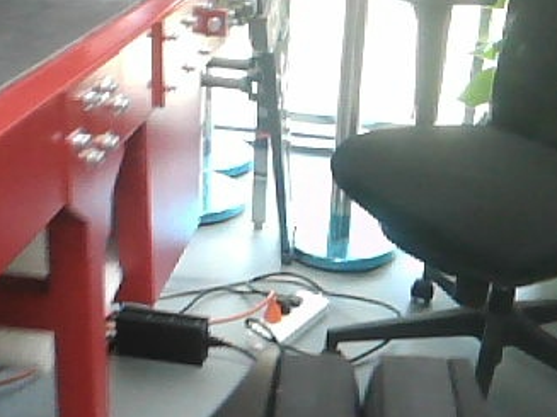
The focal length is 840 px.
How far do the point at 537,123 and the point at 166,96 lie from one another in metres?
0.902

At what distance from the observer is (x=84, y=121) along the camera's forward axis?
0.695 metres

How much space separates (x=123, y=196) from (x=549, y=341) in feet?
2.953

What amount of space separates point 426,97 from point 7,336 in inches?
39.96

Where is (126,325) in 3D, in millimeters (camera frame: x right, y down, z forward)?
(-287, 224, 1630)

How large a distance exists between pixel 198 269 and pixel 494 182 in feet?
2.788

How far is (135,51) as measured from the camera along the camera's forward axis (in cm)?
82.9

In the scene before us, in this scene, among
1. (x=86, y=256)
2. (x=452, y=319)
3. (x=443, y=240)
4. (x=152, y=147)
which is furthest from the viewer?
(x=452, y=319)

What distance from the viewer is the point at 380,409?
0.320 ft

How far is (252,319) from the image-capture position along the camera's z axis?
172.3cm

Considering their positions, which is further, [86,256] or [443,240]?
[443,240]

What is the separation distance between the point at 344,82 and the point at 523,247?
82.5cm

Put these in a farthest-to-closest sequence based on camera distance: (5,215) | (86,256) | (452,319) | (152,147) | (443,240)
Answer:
(452,319), (443,240), (152,147), (86,256), (5,215)

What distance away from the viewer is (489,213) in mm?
1248

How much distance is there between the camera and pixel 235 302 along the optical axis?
183.3 centimetres

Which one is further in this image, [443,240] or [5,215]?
[443,240]

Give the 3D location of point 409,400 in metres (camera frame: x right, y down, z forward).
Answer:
(0.016, 0.023, 0.099)

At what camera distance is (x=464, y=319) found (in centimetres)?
155.4

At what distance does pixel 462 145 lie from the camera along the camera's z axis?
1.524 m

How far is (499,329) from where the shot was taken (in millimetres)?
1503

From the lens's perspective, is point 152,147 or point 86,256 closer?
point 86,256

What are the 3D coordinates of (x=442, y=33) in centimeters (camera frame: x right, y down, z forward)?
(29.7, -31.9, 151.9)

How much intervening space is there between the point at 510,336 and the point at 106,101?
3.351 ft
